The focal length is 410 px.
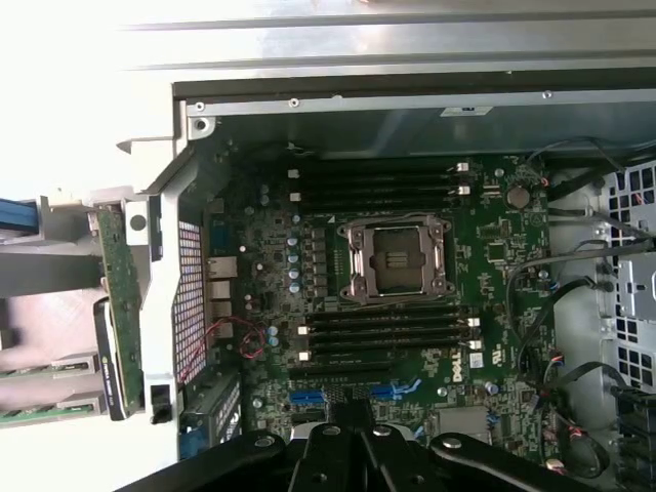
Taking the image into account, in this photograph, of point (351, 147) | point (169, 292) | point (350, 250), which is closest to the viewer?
point (169, 292)

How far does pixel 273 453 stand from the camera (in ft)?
0.310

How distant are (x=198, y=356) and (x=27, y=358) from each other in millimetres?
186

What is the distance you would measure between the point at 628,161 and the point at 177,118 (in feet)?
1.245

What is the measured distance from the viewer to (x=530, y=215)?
14.51 inches

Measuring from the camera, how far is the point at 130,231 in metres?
0.224

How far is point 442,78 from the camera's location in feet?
0.710

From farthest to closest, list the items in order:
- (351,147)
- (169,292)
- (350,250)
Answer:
(350,250), (351,147), (169,292)

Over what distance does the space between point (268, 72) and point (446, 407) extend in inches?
13.86

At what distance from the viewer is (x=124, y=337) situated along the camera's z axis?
0.306m

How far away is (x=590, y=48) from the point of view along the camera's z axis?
384 millimetres

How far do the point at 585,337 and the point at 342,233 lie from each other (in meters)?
0.255

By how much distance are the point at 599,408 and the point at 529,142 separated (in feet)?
0.855

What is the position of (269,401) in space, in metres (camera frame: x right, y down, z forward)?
(-0.052, 0.134, 0.358)

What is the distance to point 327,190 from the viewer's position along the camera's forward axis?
0.362 m

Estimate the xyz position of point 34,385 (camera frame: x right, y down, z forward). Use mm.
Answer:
(-265, 122, 361)

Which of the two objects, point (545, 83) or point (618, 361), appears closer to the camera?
point (545, 83)

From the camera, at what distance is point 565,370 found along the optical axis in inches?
14.97

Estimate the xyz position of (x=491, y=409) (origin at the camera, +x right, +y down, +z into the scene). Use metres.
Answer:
(0.149, 0.144, 0.363)

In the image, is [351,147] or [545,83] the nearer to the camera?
[545,83]

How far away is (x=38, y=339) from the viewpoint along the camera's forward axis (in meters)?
0.362

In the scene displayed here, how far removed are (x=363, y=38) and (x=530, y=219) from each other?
0.232 metres

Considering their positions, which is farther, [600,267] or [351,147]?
[600,267]
